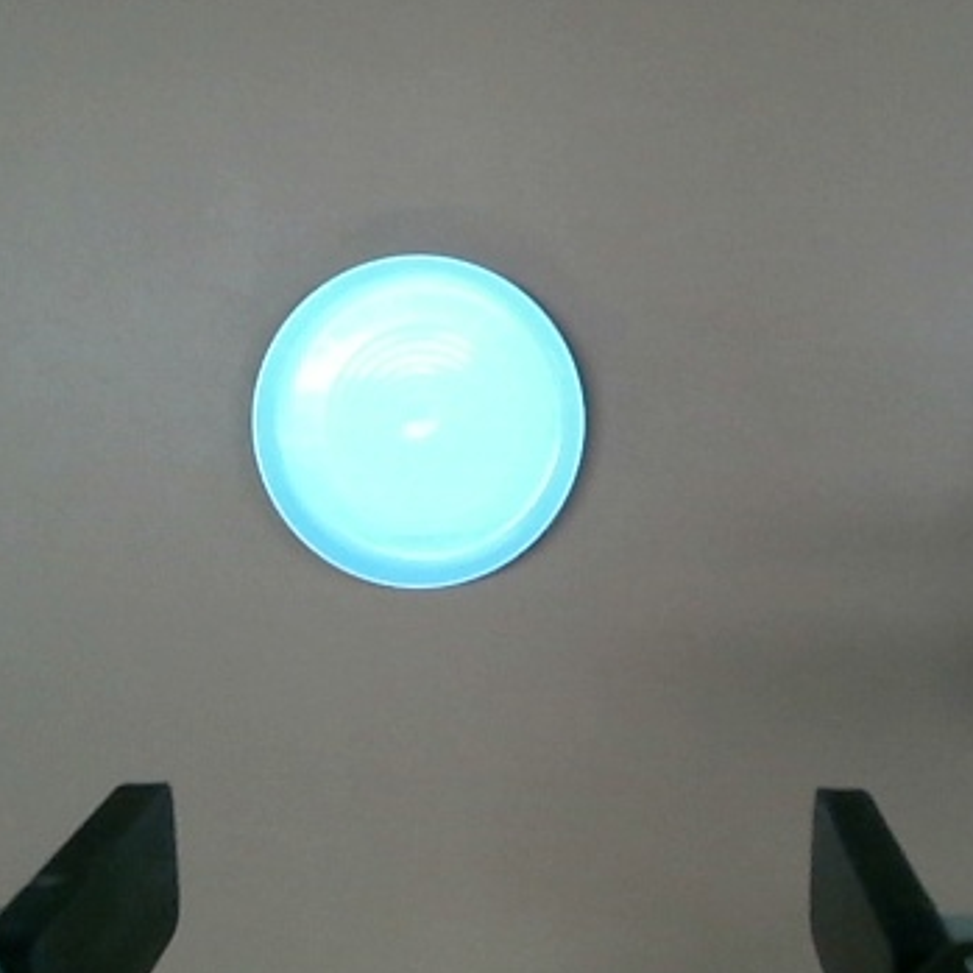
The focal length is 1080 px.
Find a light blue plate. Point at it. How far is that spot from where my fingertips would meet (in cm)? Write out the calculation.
Where the fingertips would meet: pixel (493, 849), depth ≈ 16.4 cm
Light blue plate: pixel (419, 388), depth ≈ 61.1 cm
Ahead = object depth − fingertip depth = 61.1 − 16.4 = 44.7 cm
Right of the fingertips ≈ -6.9 cm
Down from the fingertips ≈ -9.2 cm
Distance = √(ahead² + right² + down²) = √(44.7² + (-6.9)² + (-9.2)²) = 46.2 cm
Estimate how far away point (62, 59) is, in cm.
61.9
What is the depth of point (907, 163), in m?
0.61
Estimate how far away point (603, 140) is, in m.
0.61
